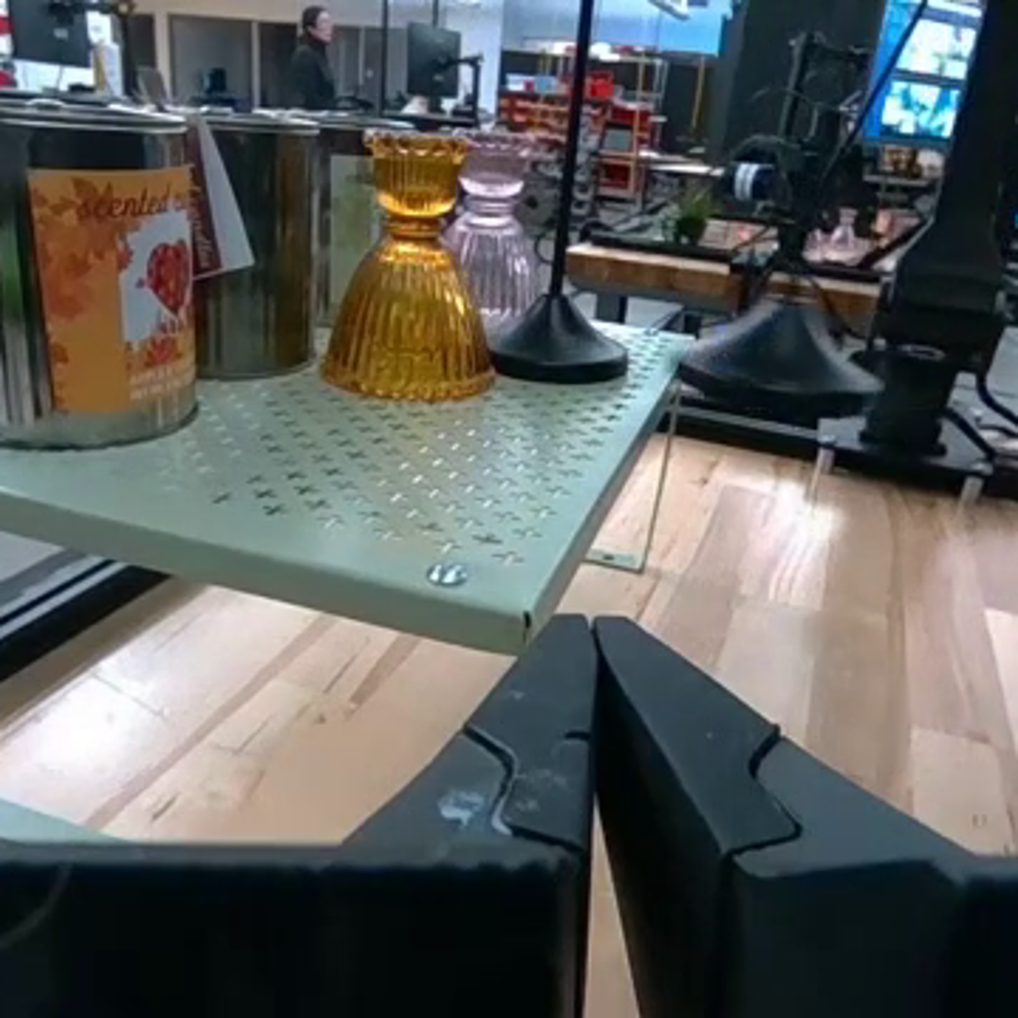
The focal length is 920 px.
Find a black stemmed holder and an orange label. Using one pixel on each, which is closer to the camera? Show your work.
Black stemmed holder: pixel (552, 349), depth ~ 37.9 cm
Orange label: pixel (108, 213), depth ~ 24.7 cm
Depths: 24.7 < 37.9
Closer to the camera: orange label
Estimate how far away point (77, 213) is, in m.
0.242
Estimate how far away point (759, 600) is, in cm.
49.7
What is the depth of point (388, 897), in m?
0.035
